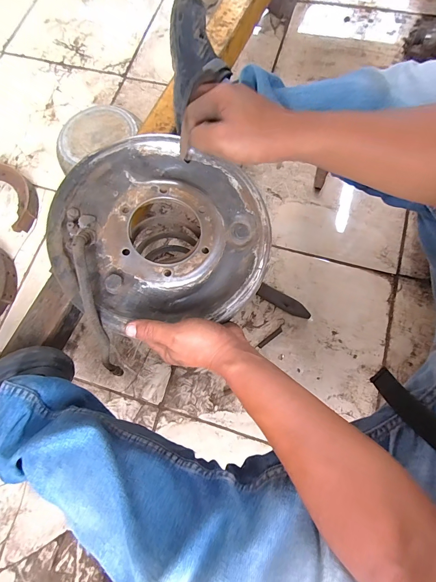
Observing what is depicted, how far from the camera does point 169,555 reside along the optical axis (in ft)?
0.90

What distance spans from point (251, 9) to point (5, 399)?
0.90 m

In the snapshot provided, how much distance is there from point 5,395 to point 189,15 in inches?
25.30

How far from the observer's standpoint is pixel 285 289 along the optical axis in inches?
26.79

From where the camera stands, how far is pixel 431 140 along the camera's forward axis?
26.0 centimetres

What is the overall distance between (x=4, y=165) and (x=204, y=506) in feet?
2.80

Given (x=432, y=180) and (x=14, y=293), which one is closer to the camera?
(x=432, y=180)

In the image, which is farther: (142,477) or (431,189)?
(142,477)

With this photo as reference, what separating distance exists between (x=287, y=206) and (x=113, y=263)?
500 mm

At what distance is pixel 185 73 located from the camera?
523mm

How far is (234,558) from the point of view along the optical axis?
246 mm

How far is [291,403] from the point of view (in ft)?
0.94

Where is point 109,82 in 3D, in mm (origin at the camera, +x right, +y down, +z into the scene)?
(-305, -582, 869)

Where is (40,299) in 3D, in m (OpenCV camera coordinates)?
(-0.302, 0.015, 0.527)

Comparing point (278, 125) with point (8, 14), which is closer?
point (278, 125)

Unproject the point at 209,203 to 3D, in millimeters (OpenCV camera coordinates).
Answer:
(-11, -118, 417)

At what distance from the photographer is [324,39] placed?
0.88 m

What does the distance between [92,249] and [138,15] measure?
96.4 cm

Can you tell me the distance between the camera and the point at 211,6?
92.8 centimetres

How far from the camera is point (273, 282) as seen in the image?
68.6 cm

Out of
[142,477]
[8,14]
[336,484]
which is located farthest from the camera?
[8,14]

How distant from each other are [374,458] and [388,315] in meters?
0.47

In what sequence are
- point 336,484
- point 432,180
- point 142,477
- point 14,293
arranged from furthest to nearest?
point 14,293 > point 142,477 > point 432,180 > point 336,484
